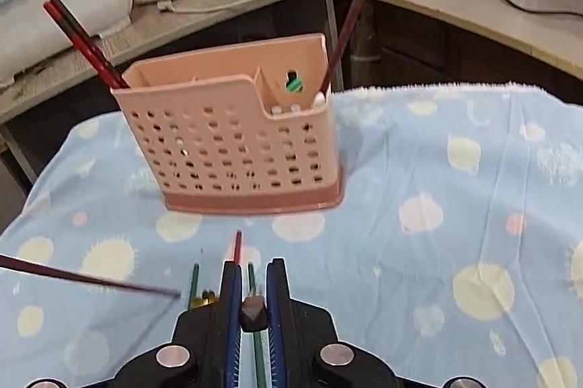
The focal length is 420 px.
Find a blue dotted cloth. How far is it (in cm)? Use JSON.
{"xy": [493, 244], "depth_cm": 30.4}
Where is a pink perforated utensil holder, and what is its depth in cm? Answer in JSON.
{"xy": [213, 143], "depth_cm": 36.1}
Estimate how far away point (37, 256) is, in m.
0.421
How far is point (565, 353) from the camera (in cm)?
21.5
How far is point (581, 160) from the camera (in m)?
0.313
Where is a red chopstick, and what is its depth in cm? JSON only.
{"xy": [56, 7], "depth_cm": 30.5}
